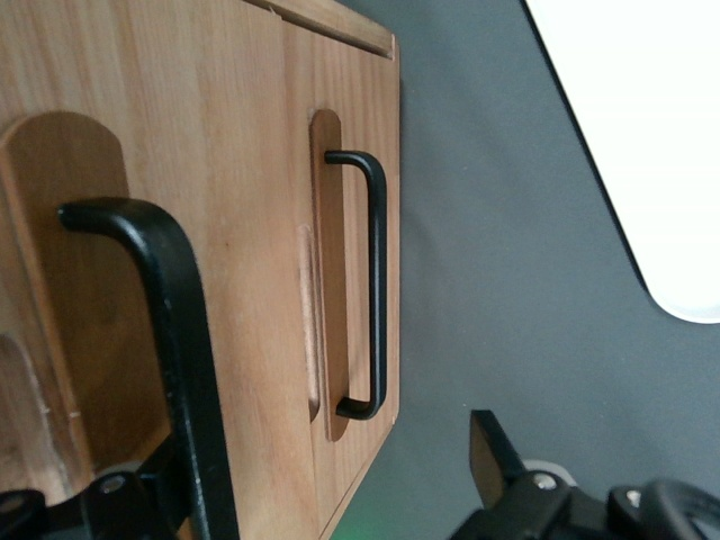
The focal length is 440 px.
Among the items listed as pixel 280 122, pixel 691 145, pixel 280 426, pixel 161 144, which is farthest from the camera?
pixel 691 145

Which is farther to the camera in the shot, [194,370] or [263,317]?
[263,317]

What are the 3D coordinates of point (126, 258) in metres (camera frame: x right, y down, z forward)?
(-0.073, -0.004, 0.132)

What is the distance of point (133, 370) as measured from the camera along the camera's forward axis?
0.458 ft

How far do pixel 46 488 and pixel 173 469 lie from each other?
4.0cm

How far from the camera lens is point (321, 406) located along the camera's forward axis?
26.6 centimetres

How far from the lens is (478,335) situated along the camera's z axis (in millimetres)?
377

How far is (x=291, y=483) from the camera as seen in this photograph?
0.242 m

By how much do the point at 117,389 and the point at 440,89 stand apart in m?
0.295

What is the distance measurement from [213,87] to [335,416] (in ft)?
0.687

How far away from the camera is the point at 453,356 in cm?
39.3

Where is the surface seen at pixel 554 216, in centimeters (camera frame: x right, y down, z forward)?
(14.1, -4.1, 32.3)

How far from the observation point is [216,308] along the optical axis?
0.172 meters

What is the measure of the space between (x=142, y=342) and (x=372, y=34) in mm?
241

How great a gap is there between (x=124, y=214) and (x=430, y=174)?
27.8 cm

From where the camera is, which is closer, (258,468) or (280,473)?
(258,468)

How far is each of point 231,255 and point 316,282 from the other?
0.074 metres

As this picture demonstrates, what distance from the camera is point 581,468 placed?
1.228ft

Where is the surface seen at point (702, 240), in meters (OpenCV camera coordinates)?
(0.227, -0.021, 0.288)

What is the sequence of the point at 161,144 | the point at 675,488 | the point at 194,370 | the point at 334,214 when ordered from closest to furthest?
the point at 675,488
the point at 194,370
the point at 161,144
the point at 334,214

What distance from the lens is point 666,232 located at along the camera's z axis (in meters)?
0.295

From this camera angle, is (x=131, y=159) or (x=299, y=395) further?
(x=299, y=395)

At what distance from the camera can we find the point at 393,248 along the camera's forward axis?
365 mm
